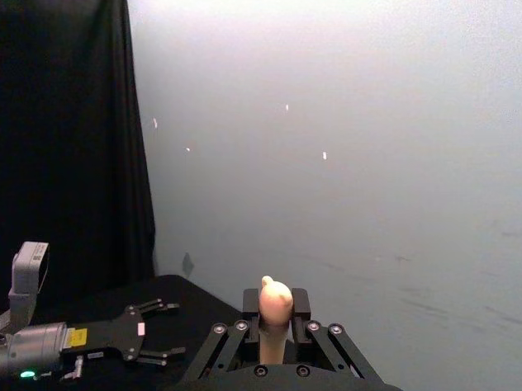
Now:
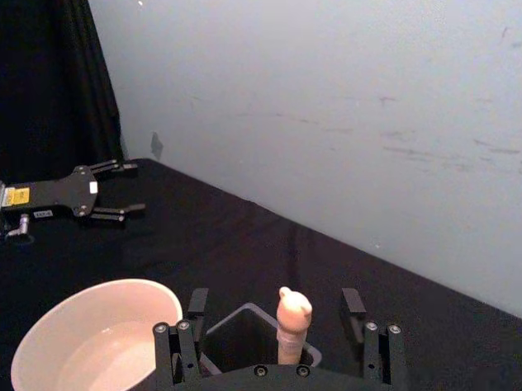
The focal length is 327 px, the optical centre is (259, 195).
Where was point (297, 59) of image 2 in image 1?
[323, 215]
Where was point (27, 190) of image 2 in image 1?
[85, 331]
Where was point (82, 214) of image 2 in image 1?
[130, 357]
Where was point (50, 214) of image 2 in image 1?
[101, 355]
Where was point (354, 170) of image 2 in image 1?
[377, 316]
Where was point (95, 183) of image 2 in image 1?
[142, 324]
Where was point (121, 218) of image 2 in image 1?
[164, 362]
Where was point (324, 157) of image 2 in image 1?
[348, 300]
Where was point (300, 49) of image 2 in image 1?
[325, 208]
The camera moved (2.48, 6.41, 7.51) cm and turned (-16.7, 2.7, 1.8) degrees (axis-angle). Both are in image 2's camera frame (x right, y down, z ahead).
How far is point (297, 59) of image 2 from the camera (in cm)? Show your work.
In image 1: (323, 215)
Lens distortion: small
Corrected for the turn = (323, 215) rotated by (16.7, -2.7, -1.8) degrees = (308, 117)
Shift in y = 117 − 59 = 58 px
Pixels from centre = 117 − 195 = -78 px
Depth = (focal length × move down − pixels from centre × move ahead) ÷ shift = (327 × 6.41 − (-78) × 7.51) ÷ 58 = (2096.07 − (-585.78)) ÷ 58 = 2681.85 ÷ 58 = 46.2 cm
